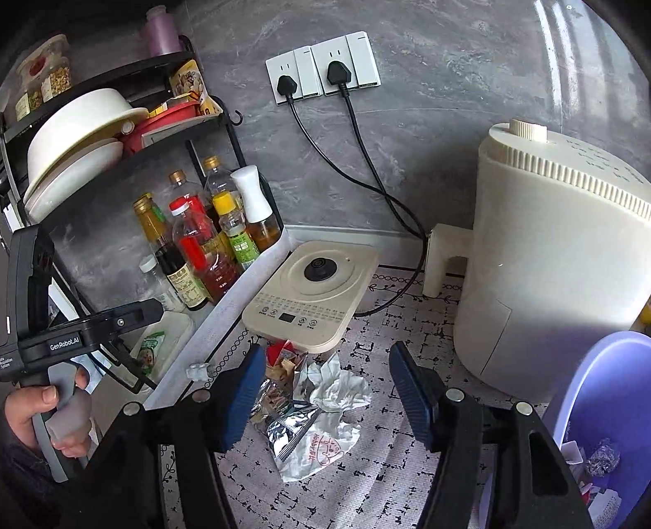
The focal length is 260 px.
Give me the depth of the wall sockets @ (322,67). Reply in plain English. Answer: That's 29.0 centimetres.
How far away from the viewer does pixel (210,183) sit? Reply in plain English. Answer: Pixel (210,183) sits about 44.4 centimetres away.
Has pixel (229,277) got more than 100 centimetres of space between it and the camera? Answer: no
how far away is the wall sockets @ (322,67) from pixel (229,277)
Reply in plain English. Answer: It's about 39.0 centimetres.
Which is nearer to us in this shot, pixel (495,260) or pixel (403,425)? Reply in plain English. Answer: Pixel (495,260), I think.
